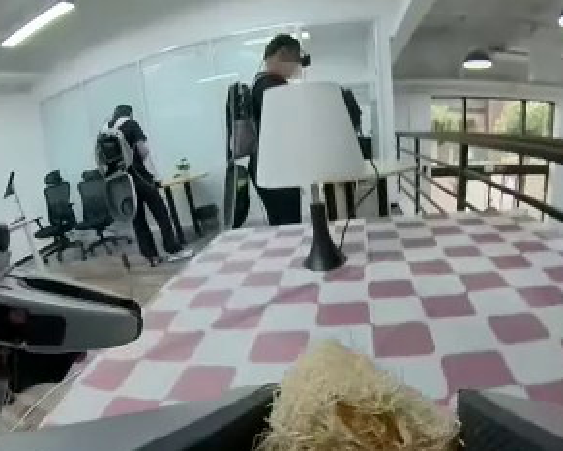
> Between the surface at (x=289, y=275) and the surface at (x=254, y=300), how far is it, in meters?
0.105
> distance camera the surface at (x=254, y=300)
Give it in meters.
0.548
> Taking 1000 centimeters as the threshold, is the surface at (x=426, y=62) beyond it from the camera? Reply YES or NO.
NO.
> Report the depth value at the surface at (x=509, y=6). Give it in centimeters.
349.7
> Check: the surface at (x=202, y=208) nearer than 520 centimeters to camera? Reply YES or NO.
YES.
